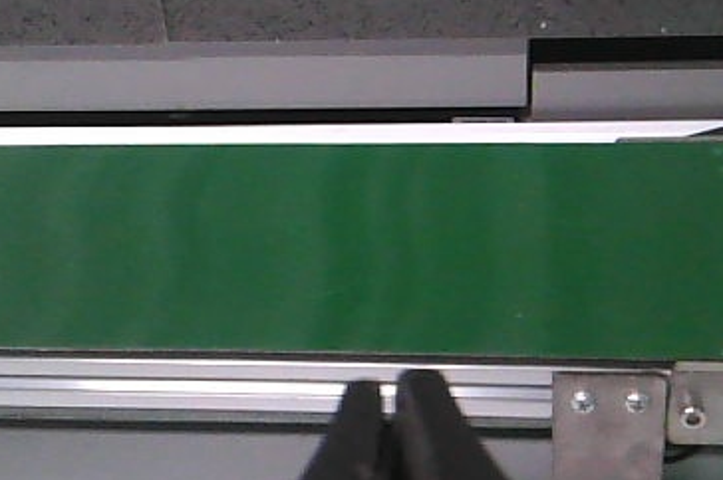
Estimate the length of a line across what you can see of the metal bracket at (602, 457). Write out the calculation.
Actual span ≈ 3.2 cm
Edges: (555, 457), (662, 457)
Span in the image = 662 - 555 = 107 px
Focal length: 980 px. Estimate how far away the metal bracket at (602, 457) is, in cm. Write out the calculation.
Depth = focal length * actual span / span in the image = 980 * 3.2 / 107 = 29.3 cm
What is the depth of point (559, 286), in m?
0.328
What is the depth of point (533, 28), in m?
0.573
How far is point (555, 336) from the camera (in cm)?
30.4
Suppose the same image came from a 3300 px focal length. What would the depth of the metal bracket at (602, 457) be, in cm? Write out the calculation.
Depth = focal length * actual span / span in the image = 3300 * 3.2 / 107 = 98.7 cm
